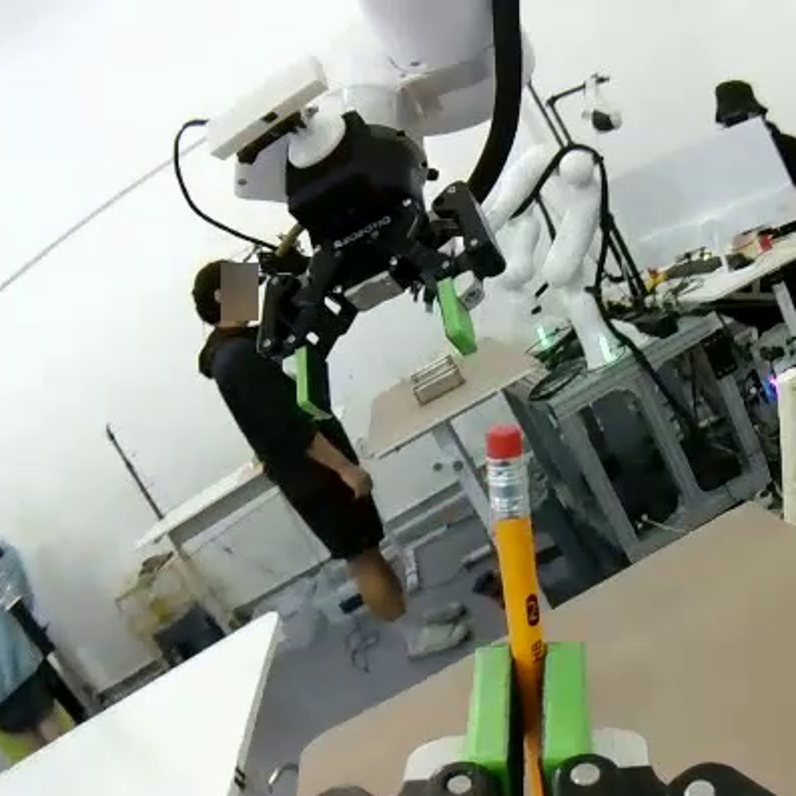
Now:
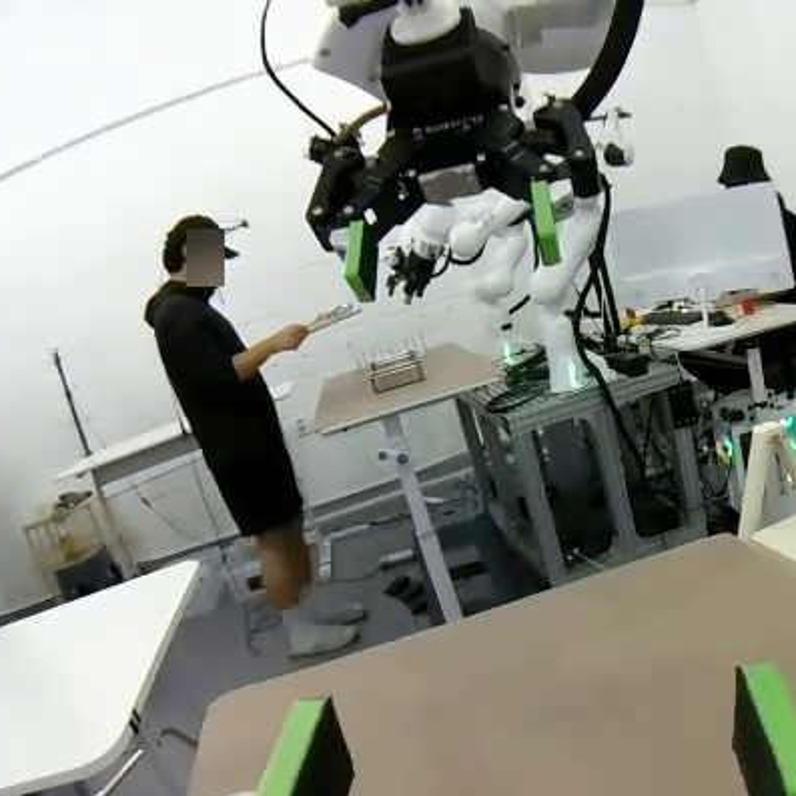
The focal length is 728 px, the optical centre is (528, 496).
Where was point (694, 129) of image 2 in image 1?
[683, 67]
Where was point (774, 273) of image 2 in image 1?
[782, 206]
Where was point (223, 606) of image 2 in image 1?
[320, 636]
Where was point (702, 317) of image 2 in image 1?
[722, 263]
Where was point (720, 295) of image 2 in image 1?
[735, 237]
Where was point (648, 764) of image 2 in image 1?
[682, 751]
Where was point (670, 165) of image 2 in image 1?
[663, 114]
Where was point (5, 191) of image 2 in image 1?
[22, 288]
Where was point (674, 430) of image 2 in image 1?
[716, 380]
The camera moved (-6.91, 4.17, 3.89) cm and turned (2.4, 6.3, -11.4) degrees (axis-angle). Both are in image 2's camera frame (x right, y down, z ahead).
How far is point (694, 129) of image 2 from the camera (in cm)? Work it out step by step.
In image 1: (683, 67)
Lens distortion: too large to triangulate
Estimated depth ≈ 395.8 cm
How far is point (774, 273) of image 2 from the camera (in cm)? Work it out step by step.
In image 1: (782, 206)
Lens distortion: too large to triangulate
Estimated depth ≈ 231.3 cm
